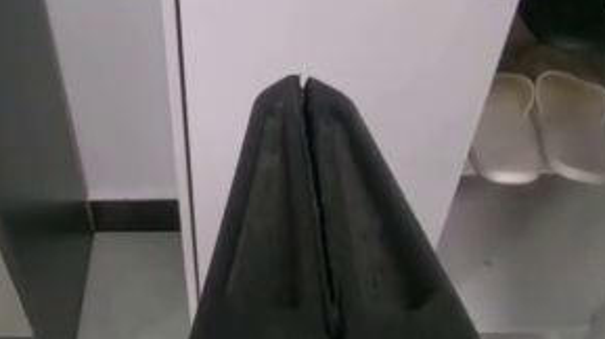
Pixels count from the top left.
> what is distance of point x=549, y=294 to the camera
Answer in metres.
0.969 metres
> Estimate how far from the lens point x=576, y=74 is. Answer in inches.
34.8 inches
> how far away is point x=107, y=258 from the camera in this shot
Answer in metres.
1.121 metres
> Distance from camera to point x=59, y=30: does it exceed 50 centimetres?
Yes
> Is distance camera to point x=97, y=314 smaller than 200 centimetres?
Yes
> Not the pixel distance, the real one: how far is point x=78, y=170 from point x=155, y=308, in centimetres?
24.9 centimetres
